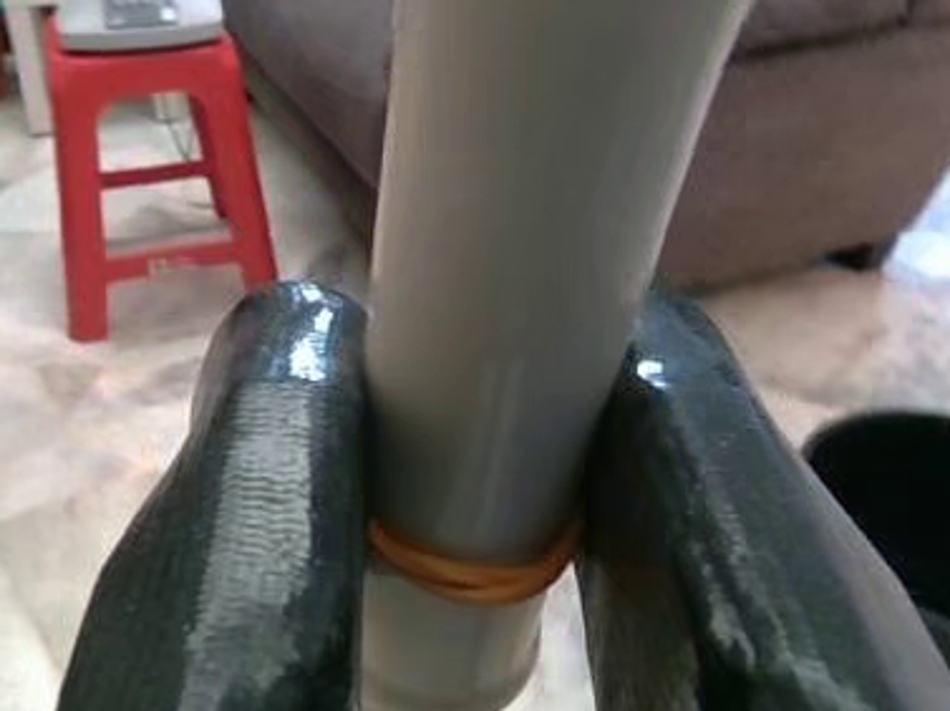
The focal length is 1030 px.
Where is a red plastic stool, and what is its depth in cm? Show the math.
Position in the image: (84, 81)
Endpoints: (59, 184), (255, 168)
Apparent size = √((255 − 59)² + (184 − 168)²) = 197 px
Physical size ≈ 26.5 cm
Distance from the camera = focal length × physical size ÷ apparent size = 1030 × 26.5 ÷ 197 = 138.6 cm
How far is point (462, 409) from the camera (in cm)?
7.7
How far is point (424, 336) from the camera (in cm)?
7.5
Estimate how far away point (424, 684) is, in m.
0.097
